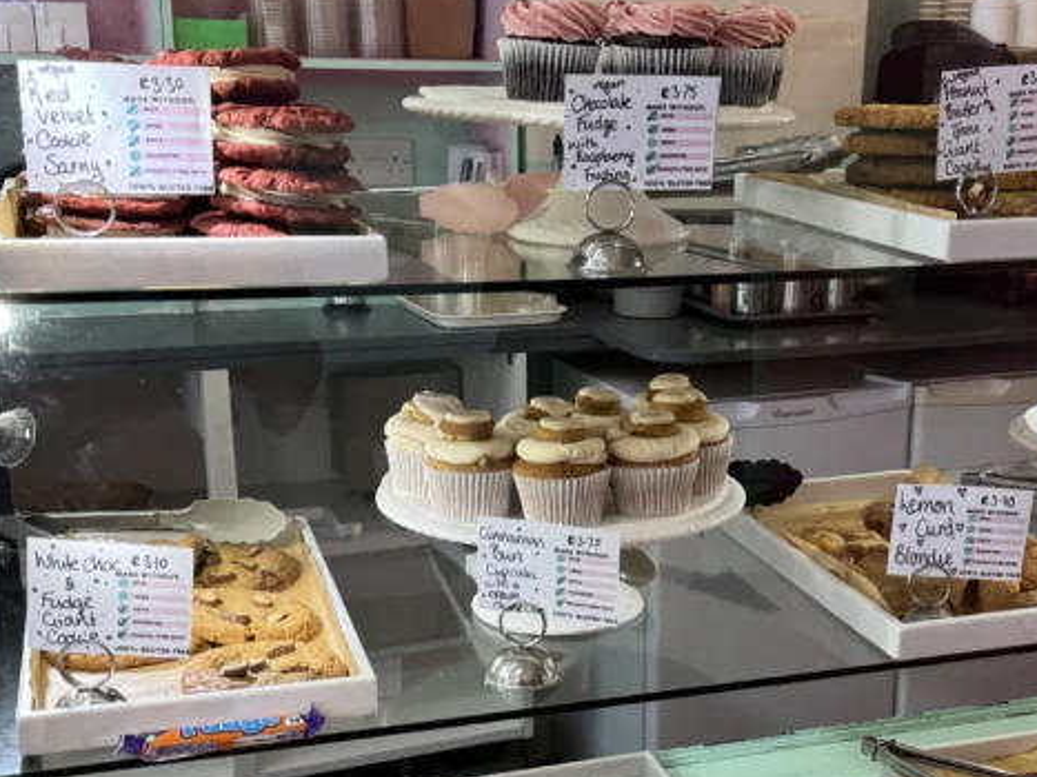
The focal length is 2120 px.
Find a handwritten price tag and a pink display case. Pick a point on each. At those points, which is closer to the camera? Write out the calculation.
Handwritten price tag: pixel (116, 127), depth: about 122.6 cm
Pink display case: pixel (700, 618), depth: about 155.3 cm
Compare the depths: 122.6 < 155.3
Closer: handwritten price tag
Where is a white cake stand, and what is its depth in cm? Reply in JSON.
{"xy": [549, 112], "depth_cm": 141.2}
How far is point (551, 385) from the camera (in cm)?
157.7
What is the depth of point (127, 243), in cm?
124.1
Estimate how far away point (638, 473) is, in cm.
154.9
